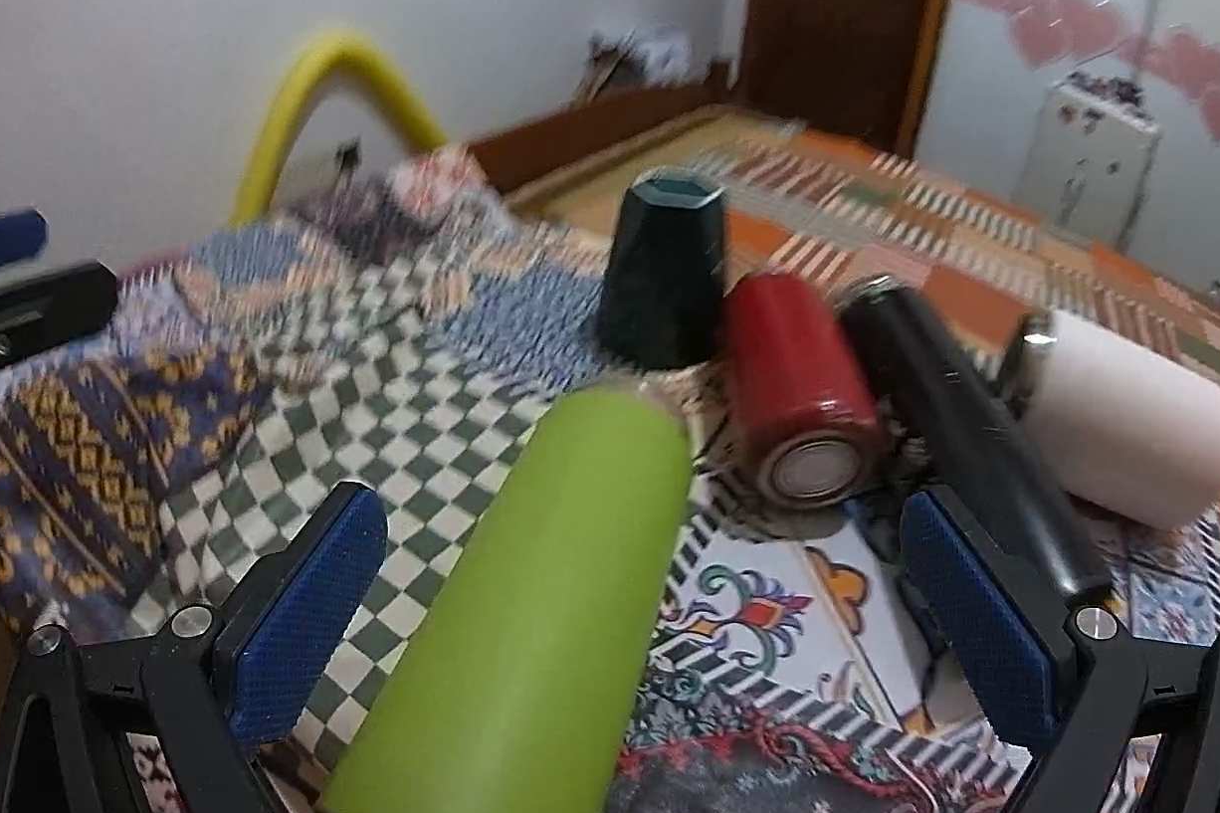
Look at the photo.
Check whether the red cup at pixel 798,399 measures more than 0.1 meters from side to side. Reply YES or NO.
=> NO
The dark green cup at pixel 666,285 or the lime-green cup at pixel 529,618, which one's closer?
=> I'd say the lime-green cup.
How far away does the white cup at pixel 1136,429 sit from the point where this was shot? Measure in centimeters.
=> Roughly 20.8 centimeters.
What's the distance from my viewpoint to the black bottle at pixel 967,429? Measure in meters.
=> It's roughly 0.209 meters from the lens.
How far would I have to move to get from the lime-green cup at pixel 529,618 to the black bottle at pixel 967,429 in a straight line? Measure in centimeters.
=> The distance is about 17.3 centimeters.
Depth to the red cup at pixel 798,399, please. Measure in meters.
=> I'd estimate 0.223 meters.
